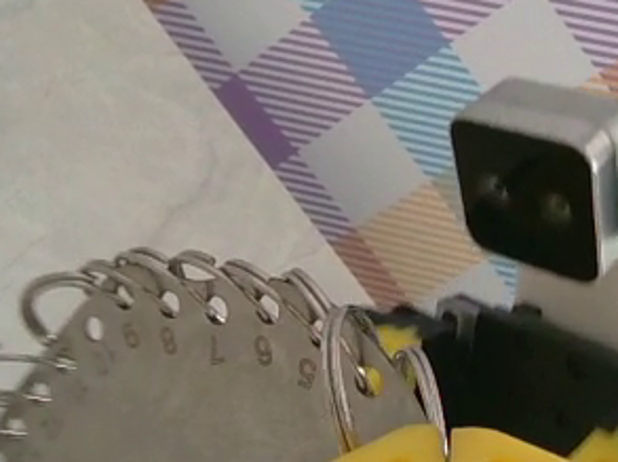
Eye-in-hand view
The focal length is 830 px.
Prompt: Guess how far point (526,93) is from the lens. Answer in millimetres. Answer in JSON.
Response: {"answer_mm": 201}

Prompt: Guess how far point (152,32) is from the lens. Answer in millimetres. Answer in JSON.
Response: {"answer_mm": 658}

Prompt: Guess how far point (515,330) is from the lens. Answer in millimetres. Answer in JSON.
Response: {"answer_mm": 219}

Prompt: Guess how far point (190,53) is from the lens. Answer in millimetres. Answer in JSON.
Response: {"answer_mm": 758}

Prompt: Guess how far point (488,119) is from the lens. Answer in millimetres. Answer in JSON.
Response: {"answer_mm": 195}

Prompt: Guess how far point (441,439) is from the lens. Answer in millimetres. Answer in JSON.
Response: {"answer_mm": 88}

